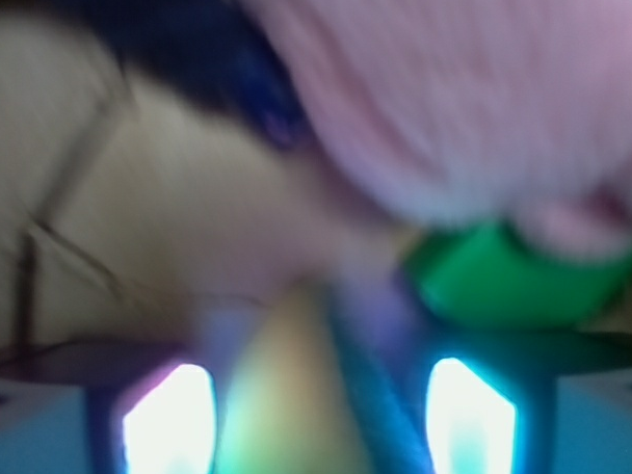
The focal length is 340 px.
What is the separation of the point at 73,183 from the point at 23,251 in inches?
0.67

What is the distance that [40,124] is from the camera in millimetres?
60

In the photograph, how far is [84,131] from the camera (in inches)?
2.43

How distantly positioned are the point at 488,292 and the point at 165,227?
0.213 ft

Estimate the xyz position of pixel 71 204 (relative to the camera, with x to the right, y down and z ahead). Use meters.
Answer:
(-0.047, -0.006, 0.063)

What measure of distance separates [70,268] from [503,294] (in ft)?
0.283

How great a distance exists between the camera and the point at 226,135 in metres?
0.066

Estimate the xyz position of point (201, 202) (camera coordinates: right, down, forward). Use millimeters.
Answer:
(-23, -7, 67)

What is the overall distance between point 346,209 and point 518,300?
39 mm

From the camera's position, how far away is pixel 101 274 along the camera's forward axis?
0.214ft

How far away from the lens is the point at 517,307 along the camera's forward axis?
69 millimetres

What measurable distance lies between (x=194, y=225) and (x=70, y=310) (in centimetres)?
3.1

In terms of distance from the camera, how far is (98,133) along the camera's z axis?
62 millimetres

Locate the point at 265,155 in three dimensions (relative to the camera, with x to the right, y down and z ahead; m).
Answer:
(-0.010, -0.016, 0.068)

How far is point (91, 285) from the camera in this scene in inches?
2.57

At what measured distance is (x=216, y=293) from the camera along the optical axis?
70mm

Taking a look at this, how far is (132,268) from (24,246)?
0.022 meters

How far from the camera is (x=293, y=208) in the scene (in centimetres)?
7.0
